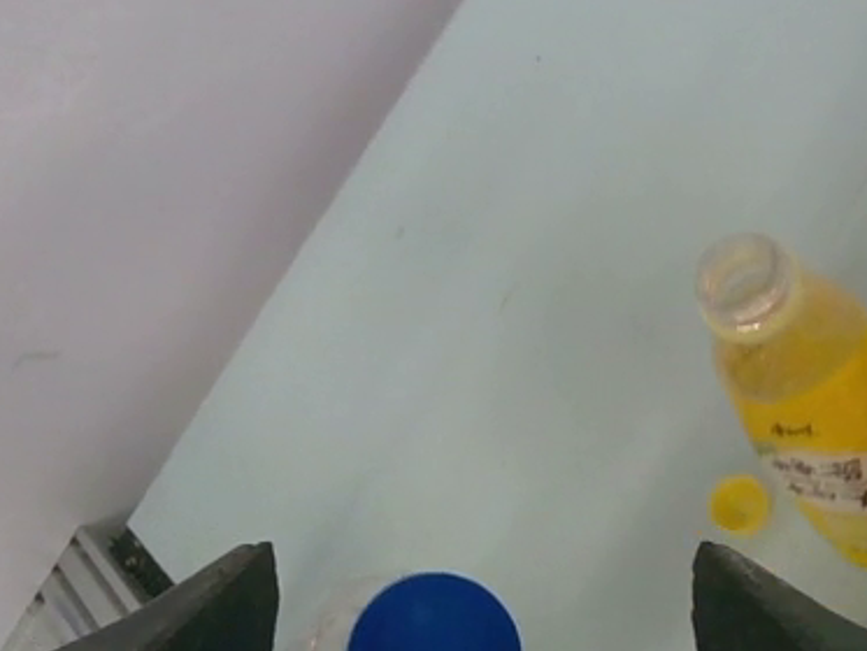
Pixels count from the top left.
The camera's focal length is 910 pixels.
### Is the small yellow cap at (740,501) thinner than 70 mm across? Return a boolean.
True

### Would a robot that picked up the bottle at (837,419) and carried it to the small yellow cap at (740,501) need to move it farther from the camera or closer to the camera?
Farther

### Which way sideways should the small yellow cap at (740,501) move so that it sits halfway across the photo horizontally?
Left

